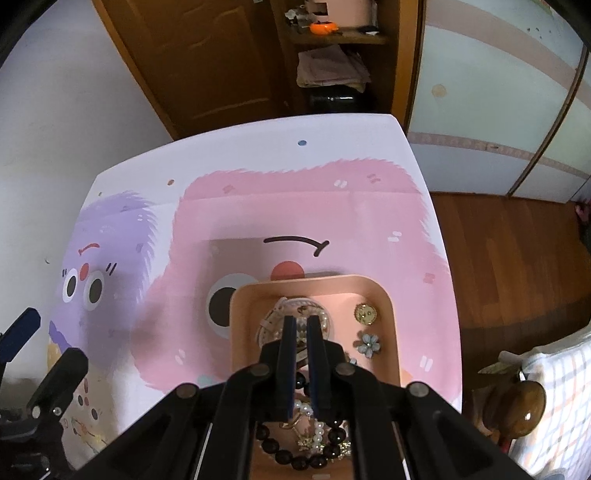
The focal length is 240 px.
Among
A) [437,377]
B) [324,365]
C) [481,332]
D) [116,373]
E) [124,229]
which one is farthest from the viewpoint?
[481,332]

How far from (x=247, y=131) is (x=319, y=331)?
0.355 metres

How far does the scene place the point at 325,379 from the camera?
0.073 metres

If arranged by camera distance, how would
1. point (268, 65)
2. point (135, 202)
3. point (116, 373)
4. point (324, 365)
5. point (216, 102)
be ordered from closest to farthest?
point (324, 365), point (116, 373), point (135, 202), point (268, 65), point (216, 102)

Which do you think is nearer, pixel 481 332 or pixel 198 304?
pixel 198 304

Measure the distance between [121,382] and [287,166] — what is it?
0.363m

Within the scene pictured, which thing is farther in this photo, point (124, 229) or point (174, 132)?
point (174, 132)

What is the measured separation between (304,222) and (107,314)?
0.303 meters

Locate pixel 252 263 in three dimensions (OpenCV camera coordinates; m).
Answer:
(-0.046, 0.025, 0.250)

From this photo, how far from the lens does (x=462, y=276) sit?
0.825m

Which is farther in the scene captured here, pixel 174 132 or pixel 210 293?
pixel 174 132

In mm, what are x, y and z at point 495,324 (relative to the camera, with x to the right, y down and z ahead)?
(854, 337, 701)

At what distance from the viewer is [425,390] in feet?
0.192

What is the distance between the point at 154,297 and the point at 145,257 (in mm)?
64

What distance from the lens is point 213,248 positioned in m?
0.267

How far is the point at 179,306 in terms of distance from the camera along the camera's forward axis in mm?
238

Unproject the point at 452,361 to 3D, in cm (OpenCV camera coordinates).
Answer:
(14.9, 11.2, 16.8)

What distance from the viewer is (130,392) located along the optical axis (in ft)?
0.635

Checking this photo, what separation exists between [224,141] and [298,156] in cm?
13.9

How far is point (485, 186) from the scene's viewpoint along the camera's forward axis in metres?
0.913

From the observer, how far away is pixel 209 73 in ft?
3.439

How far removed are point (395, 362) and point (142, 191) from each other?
1.413ft

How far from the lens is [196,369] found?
0.202 meters
